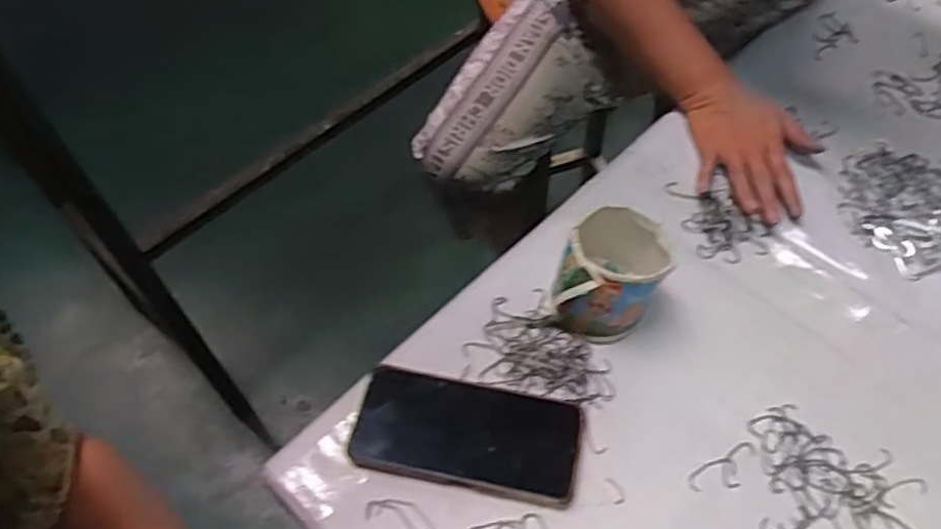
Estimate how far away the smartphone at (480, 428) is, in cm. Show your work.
Opposite edges: (356, 414), (578, 459)
Real span parallel to the image plane ≈ 16.8 cm
Span in the image = √((578 − 356)² + (459 − 414)²) = 227 px
Focal length ≈ 690 px
Depth = focal length × real span / span in the image = 690 × 16.8 / 227 = 51.1 cm
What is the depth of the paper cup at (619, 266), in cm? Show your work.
Opposite edges: (642, 214), (571, 333)
Real span parallel to the image plane ≈ 11.2 cm
Span in the image = √((642 − 571)² + (333 − 214)²) = 139 px
Depth = focal length × real span / span in the image = 690 × 11.2 / 139 = 55.6 cm
